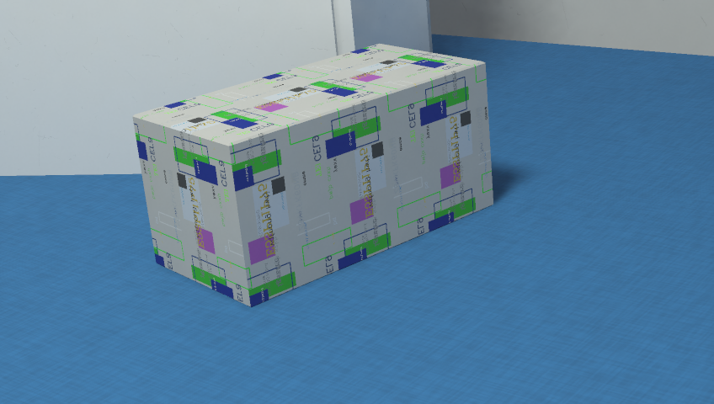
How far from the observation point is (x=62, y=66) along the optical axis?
62.5 centimetres

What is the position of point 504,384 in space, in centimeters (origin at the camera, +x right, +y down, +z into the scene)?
(4.8, 5.9, 39.8)

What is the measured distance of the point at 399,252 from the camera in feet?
1.669

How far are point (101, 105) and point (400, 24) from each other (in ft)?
0.584

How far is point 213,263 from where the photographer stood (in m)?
0.482

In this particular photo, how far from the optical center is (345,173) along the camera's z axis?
0.487 metres

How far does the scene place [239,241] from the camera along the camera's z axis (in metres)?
0.462

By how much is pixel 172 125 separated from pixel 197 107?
0.97 inches

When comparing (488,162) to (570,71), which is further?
(570,71)

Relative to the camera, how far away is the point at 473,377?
404 millimetres

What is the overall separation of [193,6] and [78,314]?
7.27 inches

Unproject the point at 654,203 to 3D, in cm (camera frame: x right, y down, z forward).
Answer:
(12.9, 0.1, 53.4)

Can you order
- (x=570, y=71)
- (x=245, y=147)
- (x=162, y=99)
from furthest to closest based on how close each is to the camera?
1. (x=570, y=71)
2. (x=162, y=99)
3. (x=245, y=147)

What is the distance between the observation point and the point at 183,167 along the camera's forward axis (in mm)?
477

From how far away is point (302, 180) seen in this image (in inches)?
18.64

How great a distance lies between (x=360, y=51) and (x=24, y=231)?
6.97 inches

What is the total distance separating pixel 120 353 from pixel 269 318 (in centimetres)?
5.6

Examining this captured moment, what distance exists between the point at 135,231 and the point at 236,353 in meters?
0.141

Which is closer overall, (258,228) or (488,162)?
(258,228)

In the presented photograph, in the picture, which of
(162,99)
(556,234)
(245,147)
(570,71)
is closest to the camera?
(245,147)

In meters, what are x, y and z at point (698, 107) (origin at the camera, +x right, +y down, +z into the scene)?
(0.182, -0.051, 0.657)

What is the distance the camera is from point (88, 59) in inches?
24.43
